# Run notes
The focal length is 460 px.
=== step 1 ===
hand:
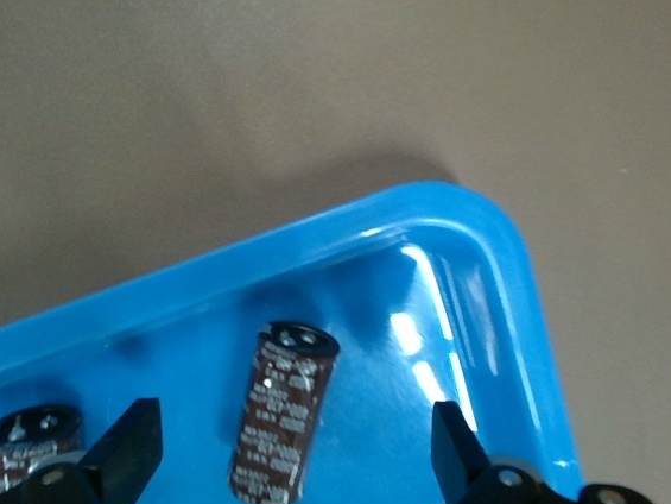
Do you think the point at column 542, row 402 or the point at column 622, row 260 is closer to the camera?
The point at column 542, row 402.
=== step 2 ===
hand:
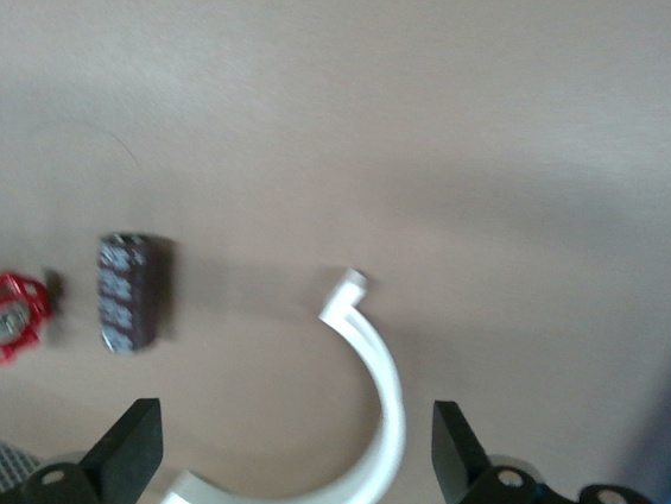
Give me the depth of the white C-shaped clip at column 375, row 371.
Approx. 241 mm.
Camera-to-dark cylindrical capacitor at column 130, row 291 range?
Approx. 237 mm.
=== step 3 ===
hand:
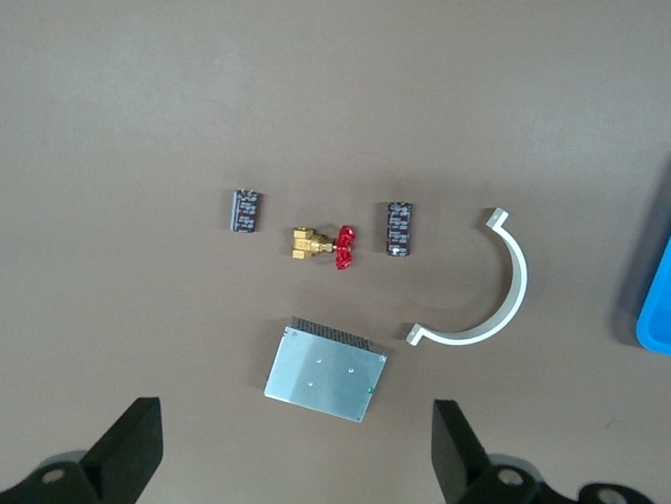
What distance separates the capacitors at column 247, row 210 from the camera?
Approx. 531 mm.
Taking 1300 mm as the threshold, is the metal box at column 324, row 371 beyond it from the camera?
No.
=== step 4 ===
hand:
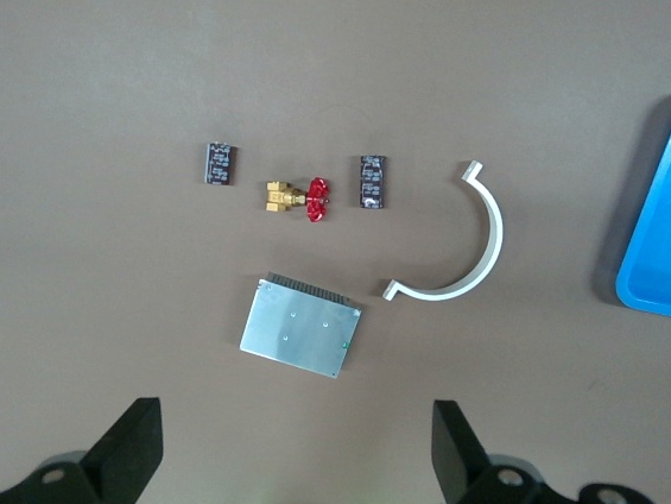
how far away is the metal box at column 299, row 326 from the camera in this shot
Approx. 571 mm.
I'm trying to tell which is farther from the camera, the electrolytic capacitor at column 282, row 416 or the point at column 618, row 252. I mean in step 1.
The point at column 618, row 252.
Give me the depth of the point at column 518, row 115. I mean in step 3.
Approx. 543 mm.
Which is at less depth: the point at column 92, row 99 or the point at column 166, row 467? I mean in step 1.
The point at column 92, row 99.
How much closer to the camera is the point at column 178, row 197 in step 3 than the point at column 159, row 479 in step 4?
113 mm.
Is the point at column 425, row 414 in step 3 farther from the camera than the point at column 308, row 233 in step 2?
Yes.
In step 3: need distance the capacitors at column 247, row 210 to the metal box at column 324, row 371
Approx. 218 mm.
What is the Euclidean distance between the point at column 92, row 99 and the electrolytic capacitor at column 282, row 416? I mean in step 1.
Approx. 124 mm.
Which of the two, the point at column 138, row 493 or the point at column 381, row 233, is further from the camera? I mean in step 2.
The point at column 381, row 233.
